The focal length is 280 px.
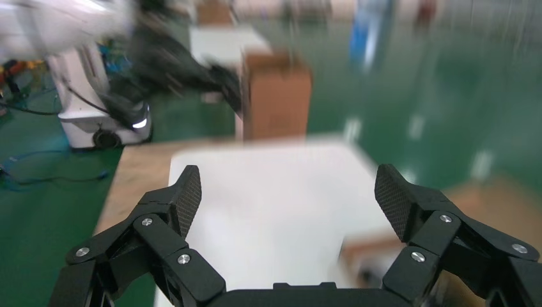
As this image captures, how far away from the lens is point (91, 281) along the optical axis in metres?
0.076

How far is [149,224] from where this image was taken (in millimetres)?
97

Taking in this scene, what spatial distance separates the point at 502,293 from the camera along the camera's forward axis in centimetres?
8.2

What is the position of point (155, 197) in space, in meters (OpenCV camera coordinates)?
(-0.050, 0.018, 0.118)

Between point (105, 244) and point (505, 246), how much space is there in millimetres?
129

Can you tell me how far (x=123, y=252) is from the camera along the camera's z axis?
0.093 m

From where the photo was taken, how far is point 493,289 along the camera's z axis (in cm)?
8.9

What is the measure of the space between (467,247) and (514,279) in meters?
0.016

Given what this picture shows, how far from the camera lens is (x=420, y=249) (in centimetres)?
8.2

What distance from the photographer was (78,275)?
0.077 m

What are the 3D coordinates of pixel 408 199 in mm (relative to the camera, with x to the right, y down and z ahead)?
(56, 18, 115)

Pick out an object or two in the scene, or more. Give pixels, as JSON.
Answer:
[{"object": "box", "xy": [383, 252]}, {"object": "tall brown carton", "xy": [278, 103]}]

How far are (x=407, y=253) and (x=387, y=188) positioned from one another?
0.061 metres

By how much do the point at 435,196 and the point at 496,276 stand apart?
0.035 m

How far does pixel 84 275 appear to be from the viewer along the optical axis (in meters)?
0.077
